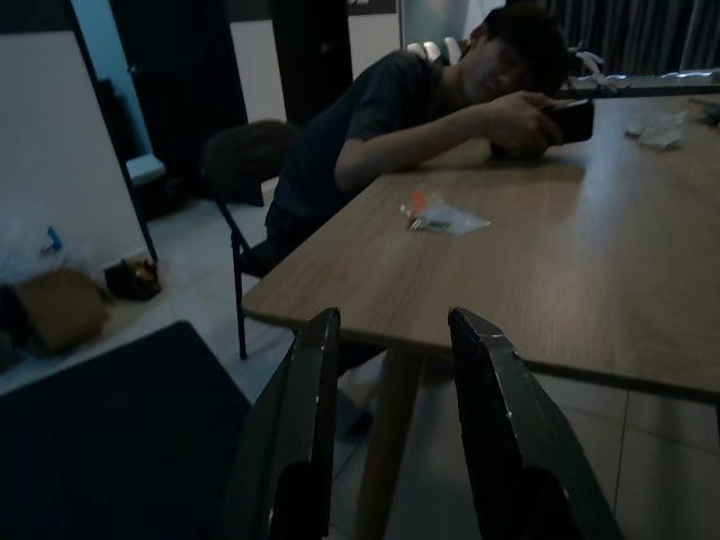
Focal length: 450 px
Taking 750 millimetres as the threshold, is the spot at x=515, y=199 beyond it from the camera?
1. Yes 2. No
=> 2. No
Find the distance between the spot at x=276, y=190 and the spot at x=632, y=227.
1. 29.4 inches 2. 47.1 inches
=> 1. 29.4 inches
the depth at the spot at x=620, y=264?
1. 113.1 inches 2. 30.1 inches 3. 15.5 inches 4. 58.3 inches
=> 3. 15.5 inches
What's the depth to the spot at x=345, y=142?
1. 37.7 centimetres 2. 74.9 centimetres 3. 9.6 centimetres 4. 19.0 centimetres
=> 2. 74.9 centimetres
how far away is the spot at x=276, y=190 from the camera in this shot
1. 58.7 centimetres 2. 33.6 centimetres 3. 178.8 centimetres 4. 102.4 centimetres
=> 4. 102.4 centimetres
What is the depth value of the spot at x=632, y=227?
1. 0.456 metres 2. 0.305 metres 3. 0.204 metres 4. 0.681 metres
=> 1. 0.456 metres
